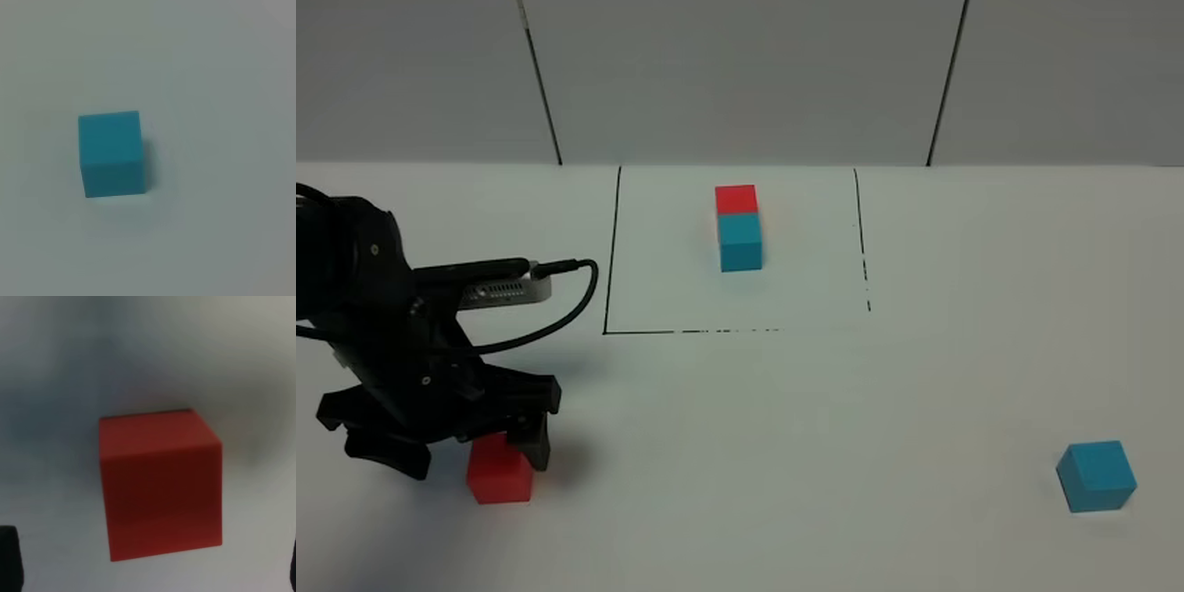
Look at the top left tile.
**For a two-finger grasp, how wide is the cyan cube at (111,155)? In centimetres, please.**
4.2

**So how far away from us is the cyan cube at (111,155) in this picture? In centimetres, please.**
40.7

